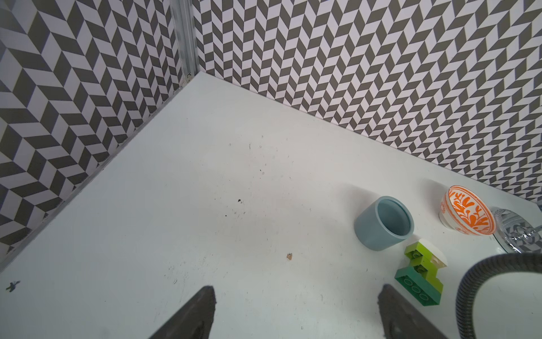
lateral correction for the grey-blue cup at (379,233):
Right.
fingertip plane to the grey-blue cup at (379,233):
18.8 centimetres.
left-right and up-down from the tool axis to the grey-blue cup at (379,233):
15.4 centimetres to the right / 12.9 centimetres down.
